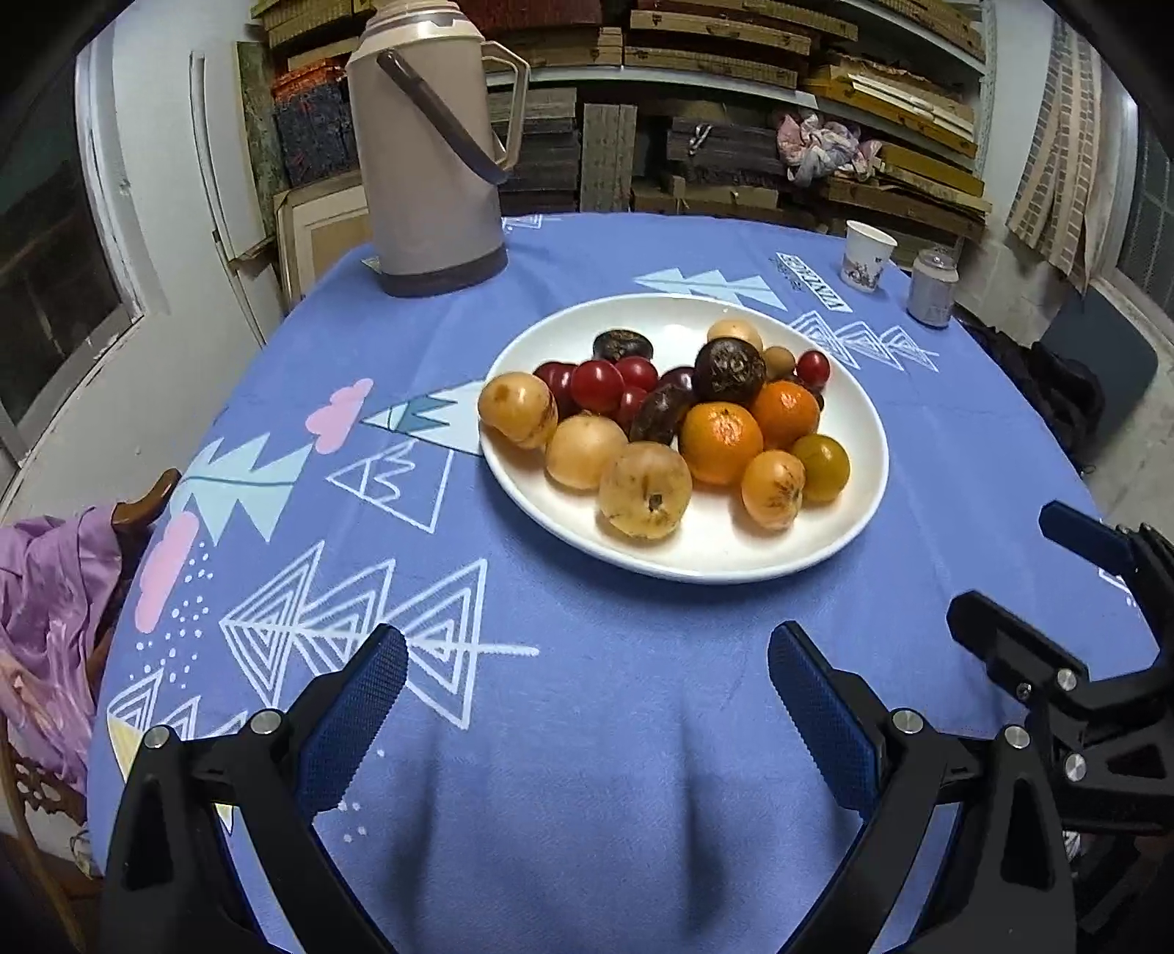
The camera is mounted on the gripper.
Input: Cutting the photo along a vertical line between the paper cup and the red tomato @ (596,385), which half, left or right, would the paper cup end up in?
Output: Right.
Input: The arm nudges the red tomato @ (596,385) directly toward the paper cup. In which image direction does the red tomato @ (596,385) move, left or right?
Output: Right.
